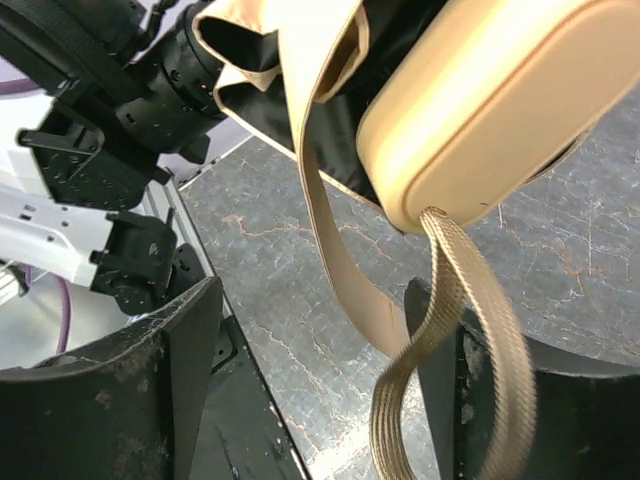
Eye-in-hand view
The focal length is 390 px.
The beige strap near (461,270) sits 8.6 cm from the gripper's fingertips.
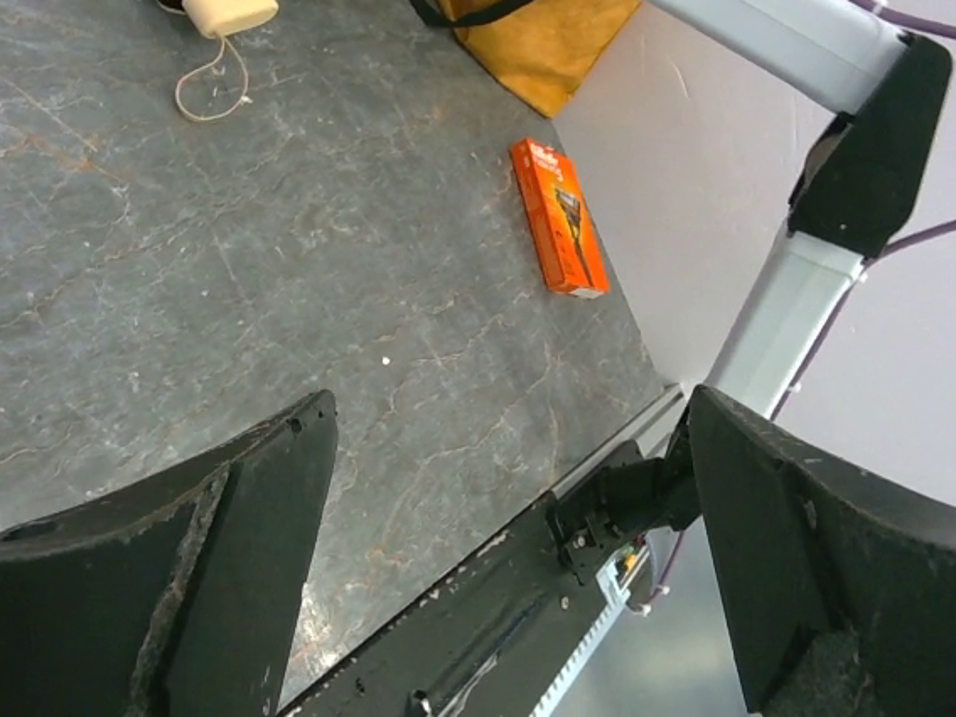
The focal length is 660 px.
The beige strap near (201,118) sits 35.9 cm from the gripper's fingertips.
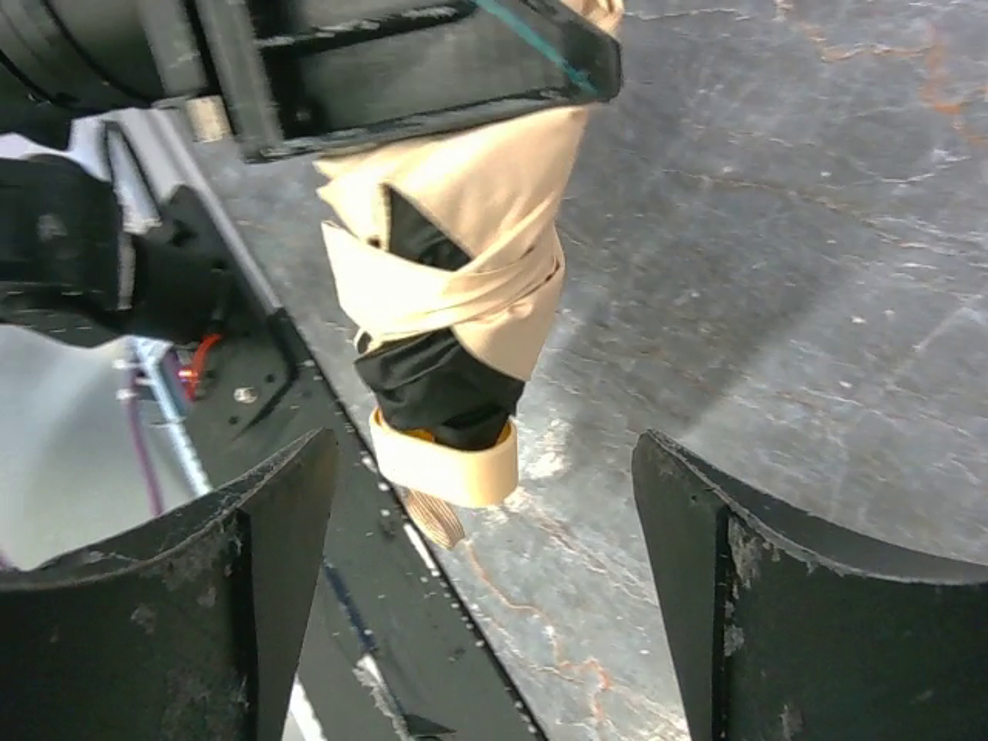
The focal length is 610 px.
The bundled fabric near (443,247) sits 5.0 cm from the gripper's fingertips.
